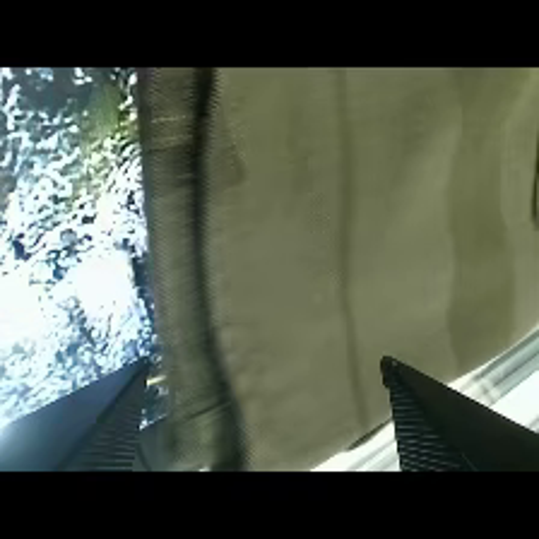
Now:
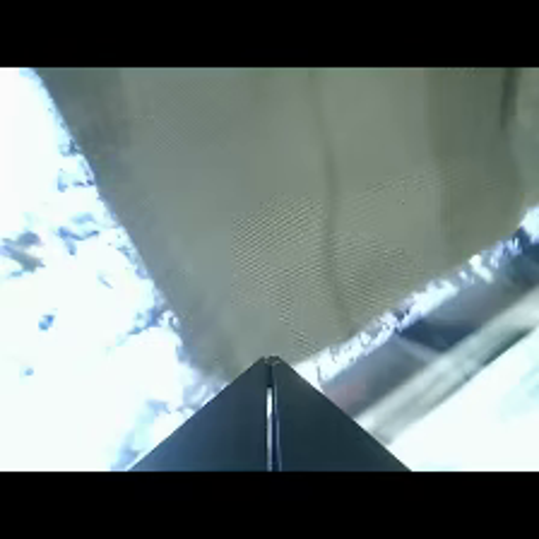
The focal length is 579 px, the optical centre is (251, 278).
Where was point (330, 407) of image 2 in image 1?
on the gripper
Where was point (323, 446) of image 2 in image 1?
on the gripper
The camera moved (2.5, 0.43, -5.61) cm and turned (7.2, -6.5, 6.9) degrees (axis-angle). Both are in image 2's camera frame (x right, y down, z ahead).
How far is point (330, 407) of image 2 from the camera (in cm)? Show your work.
Match in image 1: it moves with the camera, so can't triangulate
Estimated depth ≈ 13.0 cm
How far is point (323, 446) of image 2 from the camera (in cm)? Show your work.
Match in image 1: it moves with the camera, so can't triangulate
Estimated depth ≈ 11.1 cm
